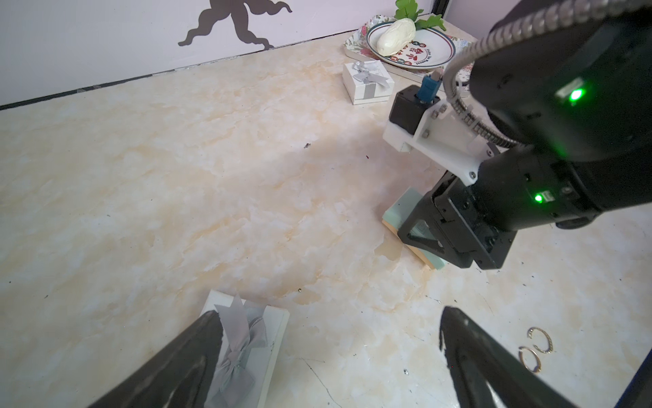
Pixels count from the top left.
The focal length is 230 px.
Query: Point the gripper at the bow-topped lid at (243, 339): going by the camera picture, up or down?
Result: down
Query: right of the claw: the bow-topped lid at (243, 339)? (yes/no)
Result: no
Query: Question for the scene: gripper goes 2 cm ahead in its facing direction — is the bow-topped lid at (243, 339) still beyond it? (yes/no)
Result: yes
